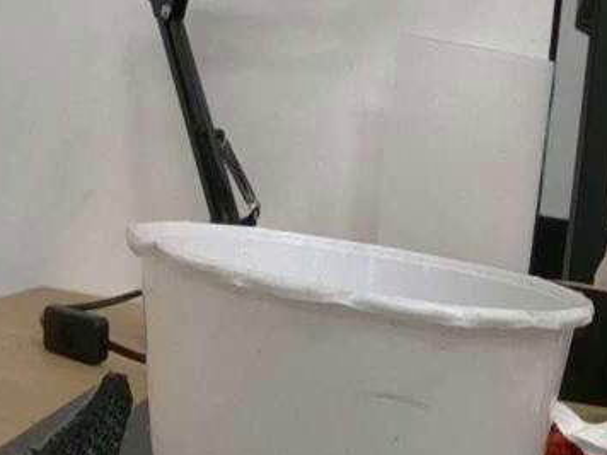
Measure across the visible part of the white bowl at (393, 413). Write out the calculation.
Real size ≈ 17.1 cm
Opposite edges: (148, 374), (542, 438)
Size in the image = √((542 − 148)² + (438 − 374)²) = 399 px
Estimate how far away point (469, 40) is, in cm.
78.5
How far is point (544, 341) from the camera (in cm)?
34.3
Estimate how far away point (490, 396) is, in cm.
32.8
